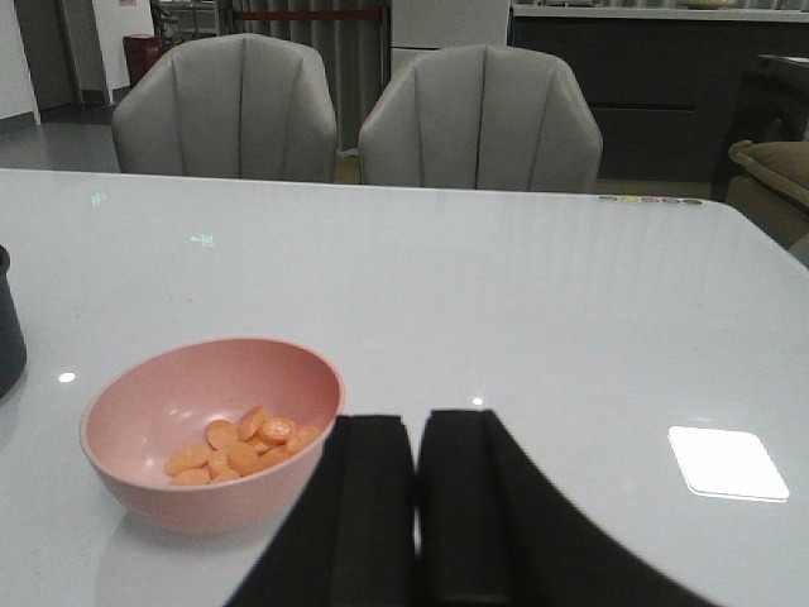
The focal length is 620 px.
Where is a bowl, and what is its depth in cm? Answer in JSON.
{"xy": [156, 410], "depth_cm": 36.9}
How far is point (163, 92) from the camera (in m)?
1.306
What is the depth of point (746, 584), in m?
0.304
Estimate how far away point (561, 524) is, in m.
0.083
